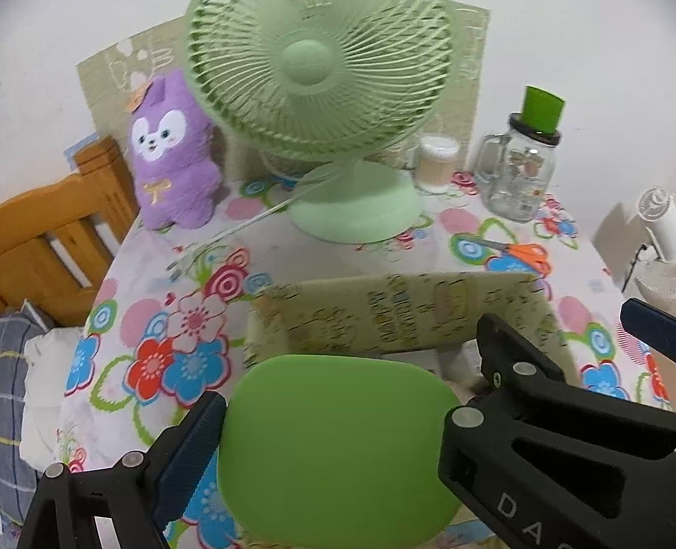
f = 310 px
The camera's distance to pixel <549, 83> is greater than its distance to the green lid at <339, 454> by 261 millimeters.
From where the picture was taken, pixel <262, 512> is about 81 millimeters away.
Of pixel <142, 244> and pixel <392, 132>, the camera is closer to pixel <392, 132>.
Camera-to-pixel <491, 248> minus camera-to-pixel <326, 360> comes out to 238 millimeters.
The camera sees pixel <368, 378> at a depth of 108 millimeters.
